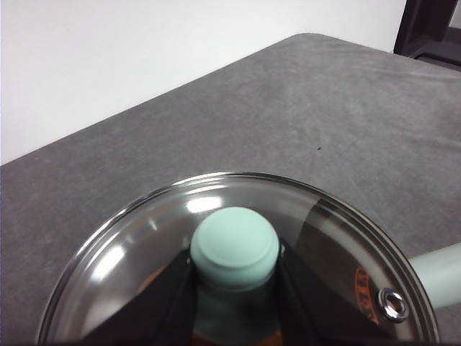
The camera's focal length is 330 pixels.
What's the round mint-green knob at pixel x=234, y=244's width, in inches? 1.1
